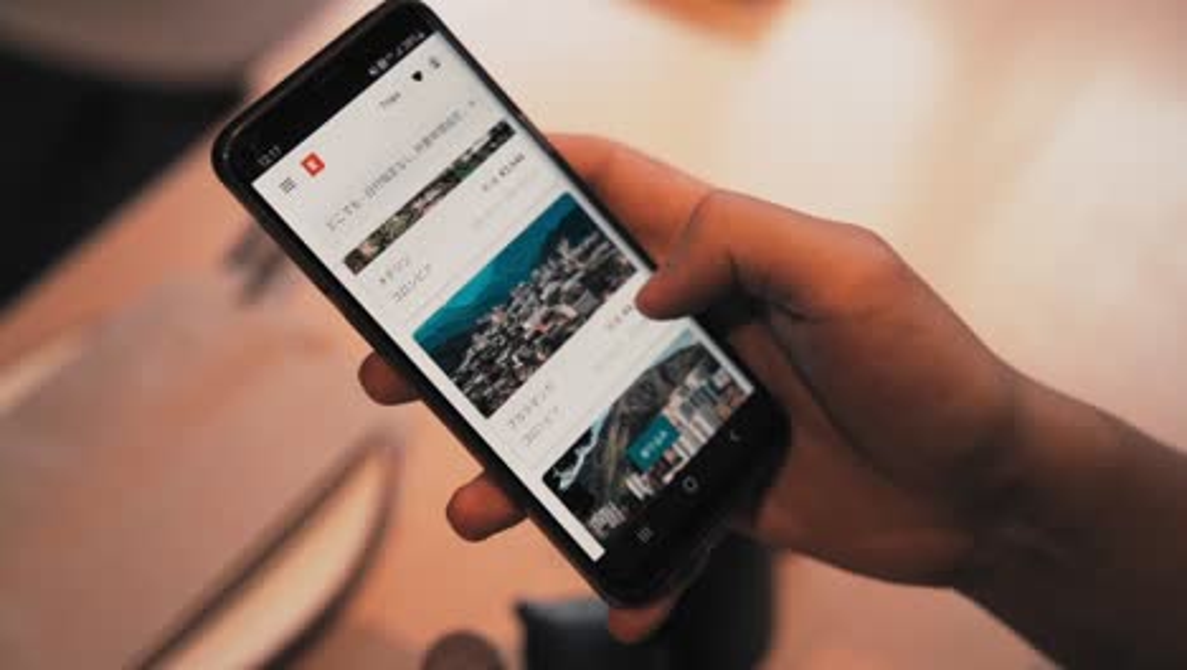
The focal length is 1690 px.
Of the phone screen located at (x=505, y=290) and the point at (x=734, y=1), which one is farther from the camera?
point at (x=734, y=1)
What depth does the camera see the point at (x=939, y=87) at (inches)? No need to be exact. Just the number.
22
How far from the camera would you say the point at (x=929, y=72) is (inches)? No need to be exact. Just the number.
22
